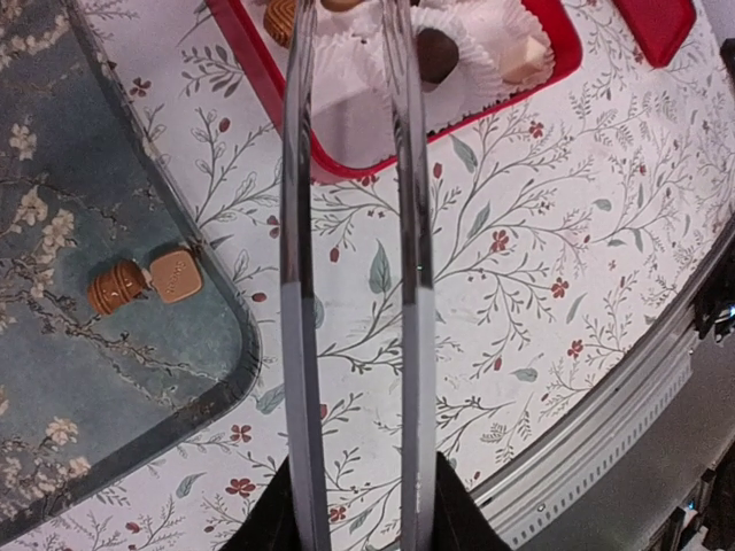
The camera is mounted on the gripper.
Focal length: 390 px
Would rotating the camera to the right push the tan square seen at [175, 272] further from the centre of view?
yes

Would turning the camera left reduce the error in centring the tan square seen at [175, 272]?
yes

